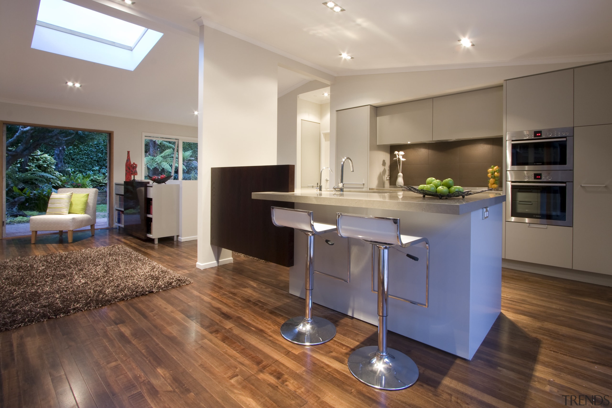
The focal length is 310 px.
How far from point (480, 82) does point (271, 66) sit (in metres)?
2.62

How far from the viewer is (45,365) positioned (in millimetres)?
1688

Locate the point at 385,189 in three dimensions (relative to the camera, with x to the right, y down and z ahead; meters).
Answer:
(1.04, -0.18, 4.03)

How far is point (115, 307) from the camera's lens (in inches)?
97.2

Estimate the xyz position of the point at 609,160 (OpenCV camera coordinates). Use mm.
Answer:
(2957, -420, 3023)

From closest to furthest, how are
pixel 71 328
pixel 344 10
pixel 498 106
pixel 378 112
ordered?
pixel 71 328
pixel 344 10
pixel 498 106
pixel 378 112

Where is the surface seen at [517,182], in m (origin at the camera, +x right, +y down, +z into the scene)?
(2.42, -0.25, 3.54)

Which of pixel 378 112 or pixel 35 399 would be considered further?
pixel 378 112

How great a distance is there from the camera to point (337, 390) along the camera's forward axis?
1.50m

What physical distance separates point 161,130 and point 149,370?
6942 mm

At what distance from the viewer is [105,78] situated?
4934 mm

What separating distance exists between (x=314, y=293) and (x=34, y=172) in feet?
22.8

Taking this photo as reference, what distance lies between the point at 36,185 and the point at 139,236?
312 cm

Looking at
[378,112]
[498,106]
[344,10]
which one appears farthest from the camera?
[378,112]

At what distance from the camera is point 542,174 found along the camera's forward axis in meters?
3.40

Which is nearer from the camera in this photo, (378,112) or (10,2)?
(10,2)

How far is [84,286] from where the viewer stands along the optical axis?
285cm

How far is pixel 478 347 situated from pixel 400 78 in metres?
3.73

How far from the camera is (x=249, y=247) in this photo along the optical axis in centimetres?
318

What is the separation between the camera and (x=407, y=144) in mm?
4898

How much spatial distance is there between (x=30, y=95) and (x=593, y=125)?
7.95 m

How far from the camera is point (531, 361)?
1756mm

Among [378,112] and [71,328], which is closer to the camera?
[71,328]
